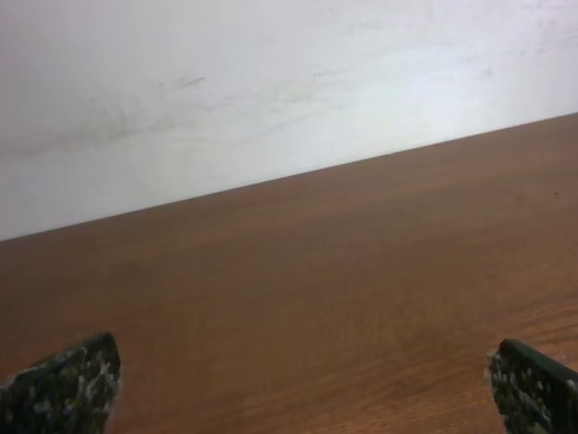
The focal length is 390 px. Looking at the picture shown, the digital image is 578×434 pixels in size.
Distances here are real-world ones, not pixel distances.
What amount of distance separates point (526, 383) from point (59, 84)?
0.621 m

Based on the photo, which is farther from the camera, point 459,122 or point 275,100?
point 459,122

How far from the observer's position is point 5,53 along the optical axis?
20.45 inches

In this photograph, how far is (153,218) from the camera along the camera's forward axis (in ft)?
1.947

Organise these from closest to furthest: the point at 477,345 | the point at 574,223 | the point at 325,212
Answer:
1. the point at 477,345
2. the point at 574,223
3. the point at 325,212

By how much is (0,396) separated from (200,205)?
1.788 feet

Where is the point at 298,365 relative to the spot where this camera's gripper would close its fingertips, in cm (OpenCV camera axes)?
(0.2, 8.3, 21.1)

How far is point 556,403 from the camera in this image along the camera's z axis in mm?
70

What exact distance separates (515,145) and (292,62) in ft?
1.194

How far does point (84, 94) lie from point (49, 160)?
115 millimetres

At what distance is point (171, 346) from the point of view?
35.3 centimetres

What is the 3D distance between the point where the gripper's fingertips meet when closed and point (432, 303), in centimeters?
27.1

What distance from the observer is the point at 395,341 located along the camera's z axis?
30.7 cm

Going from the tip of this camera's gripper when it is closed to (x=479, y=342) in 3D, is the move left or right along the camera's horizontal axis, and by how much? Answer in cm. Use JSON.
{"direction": "right", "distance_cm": 14.1}

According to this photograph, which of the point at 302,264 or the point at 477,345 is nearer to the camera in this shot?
the point at 477,345

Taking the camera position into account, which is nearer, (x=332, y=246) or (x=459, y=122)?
(x=332, y=246)

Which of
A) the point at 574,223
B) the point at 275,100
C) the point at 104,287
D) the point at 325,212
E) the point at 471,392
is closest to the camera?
the point at 471,392

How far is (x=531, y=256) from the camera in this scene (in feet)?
1.182

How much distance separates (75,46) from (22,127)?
0.139 metres

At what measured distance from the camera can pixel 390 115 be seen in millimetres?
612

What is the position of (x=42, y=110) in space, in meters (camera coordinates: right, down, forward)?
(-0.336, -0.146, 0.554)

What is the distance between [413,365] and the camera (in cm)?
28.4

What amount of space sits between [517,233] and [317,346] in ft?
0.804

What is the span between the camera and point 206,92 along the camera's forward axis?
1.854 feet

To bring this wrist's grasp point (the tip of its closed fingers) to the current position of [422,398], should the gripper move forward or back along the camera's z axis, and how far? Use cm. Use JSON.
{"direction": "forward", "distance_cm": 16.6}

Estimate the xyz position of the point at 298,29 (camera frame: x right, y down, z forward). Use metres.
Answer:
(0.013, -0.259, 0.539)

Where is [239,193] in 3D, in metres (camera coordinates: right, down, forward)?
(-0.076, -0.037, 0.615)
